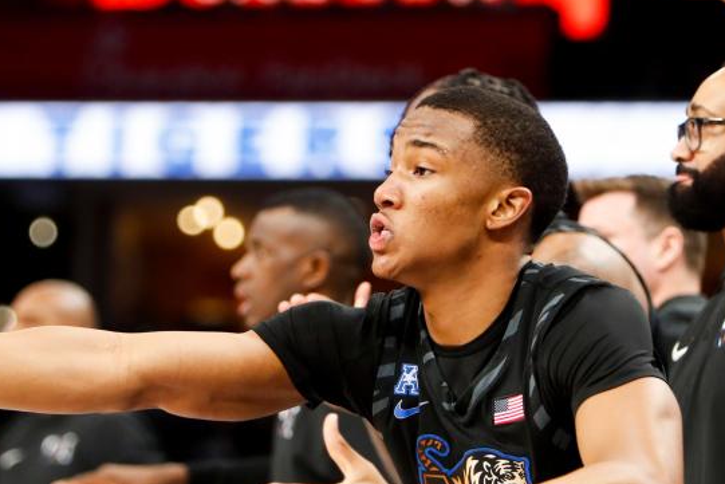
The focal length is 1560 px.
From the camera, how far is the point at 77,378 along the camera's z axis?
8.94 feet

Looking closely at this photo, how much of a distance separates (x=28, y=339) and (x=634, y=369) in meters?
1.06

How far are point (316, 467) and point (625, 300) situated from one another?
206cm

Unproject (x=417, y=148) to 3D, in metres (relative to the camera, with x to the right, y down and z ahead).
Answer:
(0.10, -0.17, 2.84)

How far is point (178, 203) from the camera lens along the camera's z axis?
15.0 meters

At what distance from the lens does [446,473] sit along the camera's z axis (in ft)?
8.97

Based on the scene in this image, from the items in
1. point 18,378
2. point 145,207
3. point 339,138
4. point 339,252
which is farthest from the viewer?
point 145,207

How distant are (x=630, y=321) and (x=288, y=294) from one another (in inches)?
91.4

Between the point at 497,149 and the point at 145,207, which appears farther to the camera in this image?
the point at 145,207

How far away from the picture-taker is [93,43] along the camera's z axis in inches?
538

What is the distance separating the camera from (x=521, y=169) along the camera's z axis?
2.86m

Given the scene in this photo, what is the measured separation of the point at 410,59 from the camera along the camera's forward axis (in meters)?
12.9

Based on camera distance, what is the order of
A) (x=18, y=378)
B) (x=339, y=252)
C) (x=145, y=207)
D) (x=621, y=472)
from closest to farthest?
(x=621, y=472)
(x=18, y=378)
(x=339, y=252)
(x=145, y=207)

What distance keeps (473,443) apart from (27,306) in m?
3.61

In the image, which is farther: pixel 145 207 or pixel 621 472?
pixel 145 207

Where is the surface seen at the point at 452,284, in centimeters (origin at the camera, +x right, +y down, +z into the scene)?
(16, 8, 282)

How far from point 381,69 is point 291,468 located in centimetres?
863

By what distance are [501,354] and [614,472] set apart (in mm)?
446

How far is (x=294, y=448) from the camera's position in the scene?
4.60 meters

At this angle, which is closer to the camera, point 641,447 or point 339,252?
point 641,447

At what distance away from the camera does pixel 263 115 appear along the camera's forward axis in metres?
12.8

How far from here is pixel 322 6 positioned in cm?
1366

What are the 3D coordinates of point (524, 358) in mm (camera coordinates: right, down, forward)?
(274, 197, 2650)
